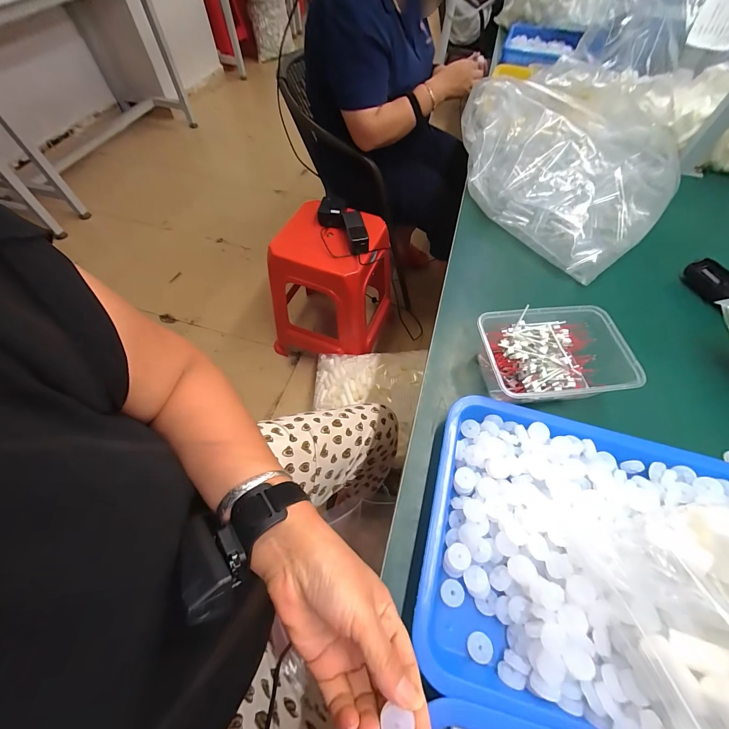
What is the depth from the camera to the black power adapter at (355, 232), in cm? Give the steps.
Edges: (350, 209), (362, 254)
Real size parallel to the image plane ≈ 13.4 cm
Apparent size = √((362 − 350)² + (254 − 209)²) = 47 px
Focal length ≈ 320 px
Depth = focal length × real size / apparent size = 320 × 13.4 / 47 = 91.2 cm
